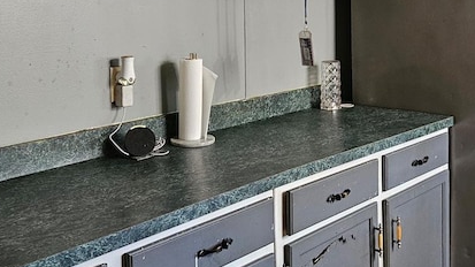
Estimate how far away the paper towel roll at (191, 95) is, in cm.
217.4
